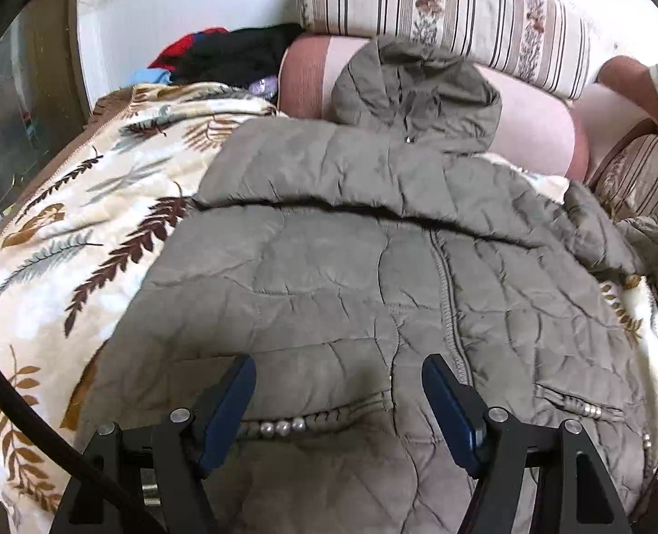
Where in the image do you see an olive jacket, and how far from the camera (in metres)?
(341,276), 0.217m
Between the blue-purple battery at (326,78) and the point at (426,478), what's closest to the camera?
I can't see the blue-purple battery here.
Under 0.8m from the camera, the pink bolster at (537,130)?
Yes
